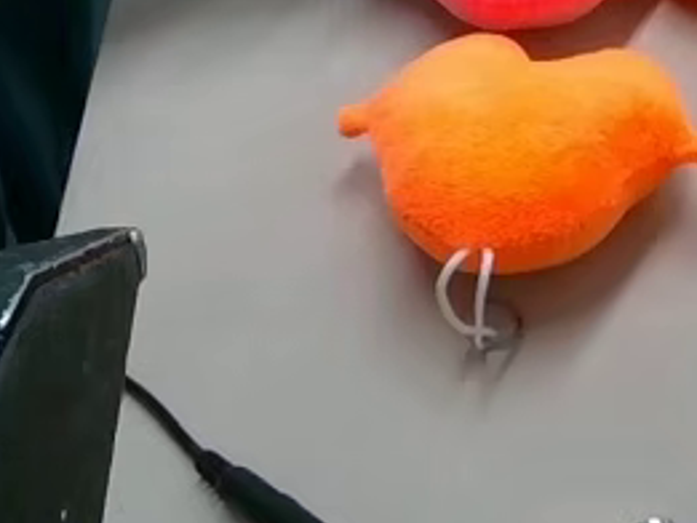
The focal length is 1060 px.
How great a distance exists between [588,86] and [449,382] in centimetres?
8.7

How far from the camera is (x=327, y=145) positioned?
0.344 meters

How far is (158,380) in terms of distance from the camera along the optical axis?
285 mm

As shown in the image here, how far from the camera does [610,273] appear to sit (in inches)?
11.56

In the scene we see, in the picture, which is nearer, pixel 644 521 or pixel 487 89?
pixel 644 521

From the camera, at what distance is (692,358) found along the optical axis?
0.270m

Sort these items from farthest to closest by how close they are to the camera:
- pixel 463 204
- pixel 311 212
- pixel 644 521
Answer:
pixel 311 212 → pixel 463 204 → pixel 644 521

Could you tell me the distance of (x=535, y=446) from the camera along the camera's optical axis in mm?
258

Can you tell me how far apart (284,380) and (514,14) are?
0.150m

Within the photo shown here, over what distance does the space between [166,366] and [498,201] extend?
99 millimetres

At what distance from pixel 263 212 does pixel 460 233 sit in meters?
0.081

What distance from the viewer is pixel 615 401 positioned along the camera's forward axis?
265mm

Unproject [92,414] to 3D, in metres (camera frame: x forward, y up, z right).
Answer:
(0.088, -0.012, -0.021)

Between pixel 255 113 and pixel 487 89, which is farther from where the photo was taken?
pixel 255 113

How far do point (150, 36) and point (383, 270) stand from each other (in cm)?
15.4

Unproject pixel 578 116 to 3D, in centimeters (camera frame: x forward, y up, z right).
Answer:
(27.4, 3.8, 6.0)

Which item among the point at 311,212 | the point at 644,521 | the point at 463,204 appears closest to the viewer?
the point at 644,521

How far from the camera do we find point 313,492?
25.6 centimetres

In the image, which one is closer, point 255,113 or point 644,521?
point 644,521

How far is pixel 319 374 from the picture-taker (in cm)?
28.1

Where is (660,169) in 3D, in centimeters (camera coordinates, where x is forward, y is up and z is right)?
(28.6, 2.5, 8.6)

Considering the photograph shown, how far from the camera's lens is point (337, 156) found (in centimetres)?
34.0

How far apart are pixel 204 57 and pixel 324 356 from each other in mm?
150
